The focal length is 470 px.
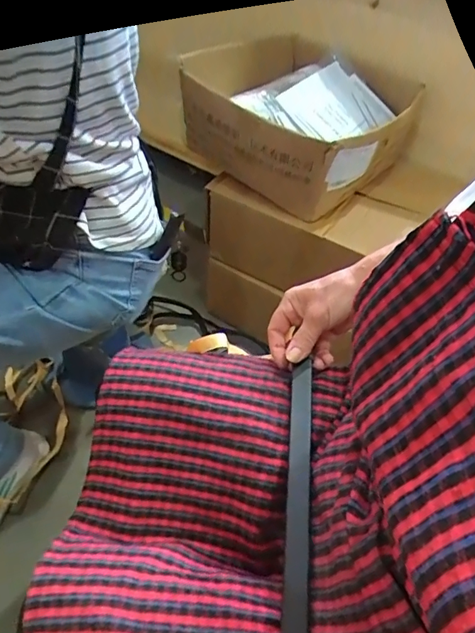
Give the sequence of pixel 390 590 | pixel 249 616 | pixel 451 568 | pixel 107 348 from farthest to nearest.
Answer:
pixel 107 348
pixel 249 616
pixel 390 590
pixel 451 568

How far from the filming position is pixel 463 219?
23.6 centimetres

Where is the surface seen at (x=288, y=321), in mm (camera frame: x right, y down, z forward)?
(53, 5, 487)

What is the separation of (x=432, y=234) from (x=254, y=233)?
2.210 feet

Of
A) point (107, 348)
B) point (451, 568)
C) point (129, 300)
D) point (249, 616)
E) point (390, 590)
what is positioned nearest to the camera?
point (451, 568)

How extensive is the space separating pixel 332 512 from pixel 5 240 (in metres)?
0.442

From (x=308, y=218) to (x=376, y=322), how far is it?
1.944 ft

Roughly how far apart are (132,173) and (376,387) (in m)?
0.421

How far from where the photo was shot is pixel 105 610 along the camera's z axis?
33.6cm

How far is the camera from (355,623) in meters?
0.302

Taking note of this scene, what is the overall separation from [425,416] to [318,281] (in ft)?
0.885

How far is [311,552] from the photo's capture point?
1.187 ft

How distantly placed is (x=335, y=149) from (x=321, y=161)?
0.091 feet

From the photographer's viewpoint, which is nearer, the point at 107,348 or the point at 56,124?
the point at 56,124

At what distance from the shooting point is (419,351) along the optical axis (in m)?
0.243

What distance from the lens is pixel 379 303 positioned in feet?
0.889

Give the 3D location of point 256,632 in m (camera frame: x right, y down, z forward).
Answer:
(0.013, 0.221, 0.330)

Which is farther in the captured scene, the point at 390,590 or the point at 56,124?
the point at 56,124

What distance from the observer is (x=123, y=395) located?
0.445 meters

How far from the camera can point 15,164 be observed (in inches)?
18.20

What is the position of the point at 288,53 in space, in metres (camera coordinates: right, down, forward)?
(0.106, -0.549, 0.986)

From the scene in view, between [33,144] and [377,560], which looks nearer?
[377,560]

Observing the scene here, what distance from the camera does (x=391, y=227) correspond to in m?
0.866
